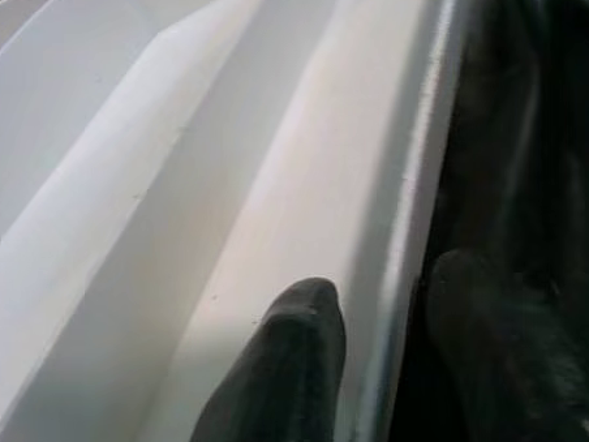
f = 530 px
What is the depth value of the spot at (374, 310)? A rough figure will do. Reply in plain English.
10 centimeters from the camera.
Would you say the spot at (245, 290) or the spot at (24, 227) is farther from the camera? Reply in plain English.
The more distant is the spot at (24, 227).
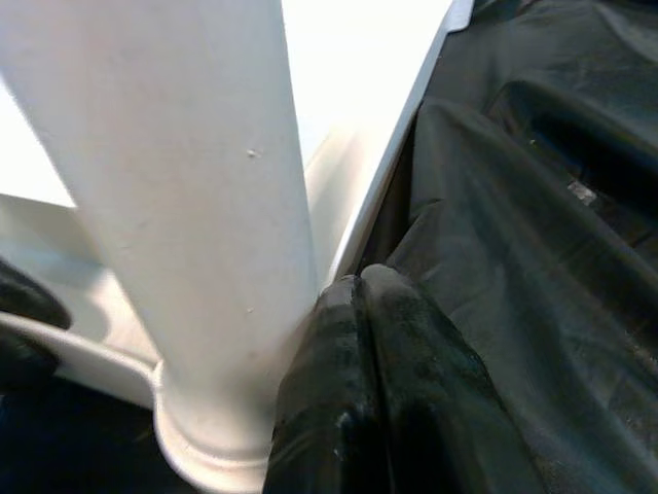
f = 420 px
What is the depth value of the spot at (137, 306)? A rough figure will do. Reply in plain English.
8 centimeters from the camera.
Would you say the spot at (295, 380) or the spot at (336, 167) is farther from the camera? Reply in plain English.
The more distant is the spot at (336, 167).
